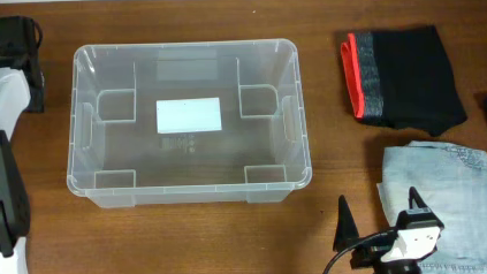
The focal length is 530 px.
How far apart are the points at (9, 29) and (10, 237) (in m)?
0.36
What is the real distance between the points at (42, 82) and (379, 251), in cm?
54.2
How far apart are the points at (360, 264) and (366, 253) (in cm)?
4.1
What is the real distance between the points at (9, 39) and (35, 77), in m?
0.09
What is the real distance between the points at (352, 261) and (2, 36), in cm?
61.3
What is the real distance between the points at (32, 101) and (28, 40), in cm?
14.1
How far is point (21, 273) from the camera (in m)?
0.63
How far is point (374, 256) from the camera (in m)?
0.70
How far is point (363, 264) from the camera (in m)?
0.73
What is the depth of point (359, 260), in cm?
71.3
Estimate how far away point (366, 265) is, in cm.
74.0
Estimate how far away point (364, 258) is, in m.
0.70
